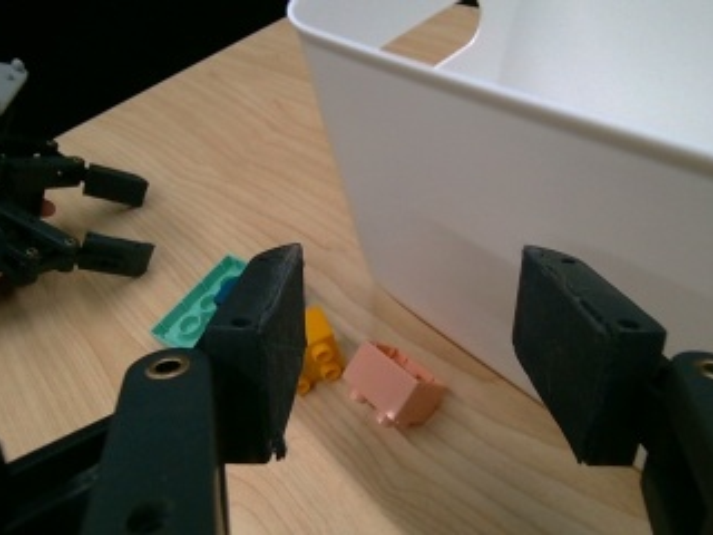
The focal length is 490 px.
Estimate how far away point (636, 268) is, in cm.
11.4
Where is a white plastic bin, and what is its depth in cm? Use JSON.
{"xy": [620, 137], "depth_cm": 9.5}
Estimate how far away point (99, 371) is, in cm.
26.7
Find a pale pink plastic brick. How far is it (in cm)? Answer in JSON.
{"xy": [391, 384], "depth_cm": 19.5}
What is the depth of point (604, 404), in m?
0.073
